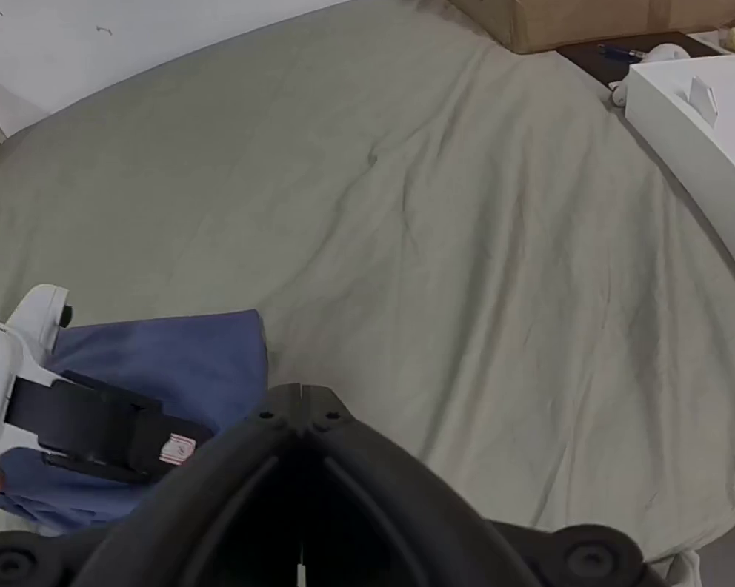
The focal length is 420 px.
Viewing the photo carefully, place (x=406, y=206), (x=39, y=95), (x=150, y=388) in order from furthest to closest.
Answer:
(x=39, y=95) > (x=406, y=206) > (x=150, y=388)

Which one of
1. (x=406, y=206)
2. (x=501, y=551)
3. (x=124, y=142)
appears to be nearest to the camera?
(x=501, y=551)

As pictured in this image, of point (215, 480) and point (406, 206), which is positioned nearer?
point (215, 480)

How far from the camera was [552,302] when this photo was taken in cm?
28.9

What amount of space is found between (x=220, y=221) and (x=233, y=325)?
162 mm

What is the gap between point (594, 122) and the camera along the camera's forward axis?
401 millimetres

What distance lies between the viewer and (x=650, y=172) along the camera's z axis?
13.41 inches

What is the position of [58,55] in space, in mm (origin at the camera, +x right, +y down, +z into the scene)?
(-931, -701, 895)

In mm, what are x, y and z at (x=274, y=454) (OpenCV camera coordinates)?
(-17, 32, 78)

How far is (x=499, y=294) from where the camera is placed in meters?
0.302

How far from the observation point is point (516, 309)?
0.292 m

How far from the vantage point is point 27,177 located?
2.216 ft

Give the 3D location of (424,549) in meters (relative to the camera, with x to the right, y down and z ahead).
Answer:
(0.009, 0.036, 0.054)

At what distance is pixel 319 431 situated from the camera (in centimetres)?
8.5

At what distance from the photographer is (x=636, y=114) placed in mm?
370

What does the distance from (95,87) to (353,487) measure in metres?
1.416

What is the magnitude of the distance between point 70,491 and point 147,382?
0.101m

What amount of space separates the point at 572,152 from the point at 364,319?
0.266 metres

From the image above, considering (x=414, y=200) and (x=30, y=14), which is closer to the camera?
(x=414, y=200)

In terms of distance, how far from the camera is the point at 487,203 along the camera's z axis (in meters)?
0.358

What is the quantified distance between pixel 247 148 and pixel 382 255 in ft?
0.923

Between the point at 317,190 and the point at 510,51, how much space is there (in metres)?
0.401
